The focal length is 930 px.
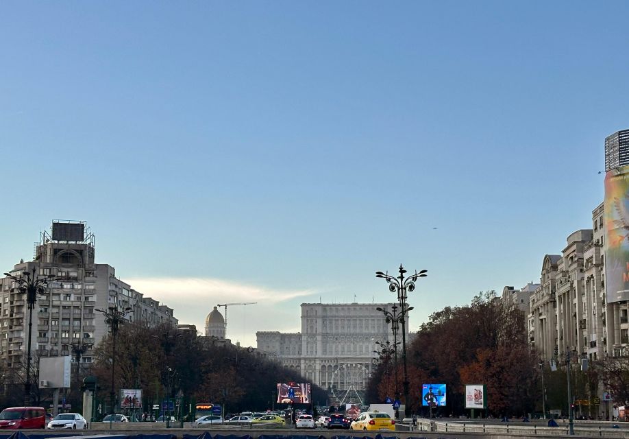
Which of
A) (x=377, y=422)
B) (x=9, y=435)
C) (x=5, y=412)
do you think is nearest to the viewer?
(x=9, y=435)

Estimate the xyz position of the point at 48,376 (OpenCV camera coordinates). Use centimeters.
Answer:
(-1593, 944, 5562)

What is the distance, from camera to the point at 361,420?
58812 mm

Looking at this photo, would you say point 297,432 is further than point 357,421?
No

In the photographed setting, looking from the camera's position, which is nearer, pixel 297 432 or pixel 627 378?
pixel 297 432

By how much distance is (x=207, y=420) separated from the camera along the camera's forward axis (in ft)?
221

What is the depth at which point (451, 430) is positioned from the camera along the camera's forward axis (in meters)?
53.9

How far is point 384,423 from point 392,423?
1.23m

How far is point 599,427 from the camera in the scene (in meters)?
54.4

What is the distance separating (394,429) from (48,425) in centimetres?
2036

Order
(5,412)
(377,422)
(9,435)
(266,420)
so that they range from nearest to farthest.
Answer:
(9,435) < (5,412) < (377,422) < (266,420)

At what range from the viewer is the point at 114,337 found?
7900cm

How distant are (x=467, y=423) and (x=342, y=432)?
33965 millimetres

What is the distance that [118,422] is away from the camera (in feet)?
200

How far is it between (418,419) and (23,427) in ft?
103

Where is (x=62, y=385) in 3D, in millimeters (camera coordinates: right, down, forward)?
(-15093, 9891, 55406)

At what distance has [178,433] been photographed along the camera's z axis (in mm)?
27594

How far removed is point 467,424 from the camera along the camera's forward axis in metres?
53.9

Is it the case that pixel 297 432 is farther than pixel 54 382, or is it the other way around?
pixel 54 382

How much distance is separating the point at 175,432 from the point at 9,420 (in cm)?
2082

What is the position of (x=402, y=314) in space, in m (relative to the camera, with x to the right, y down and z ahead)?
(6.76, 7.28, 71.12)

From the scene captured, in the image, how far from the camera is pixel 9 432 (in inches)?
969

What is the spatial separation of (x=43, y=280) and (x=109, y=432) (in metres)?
32.8
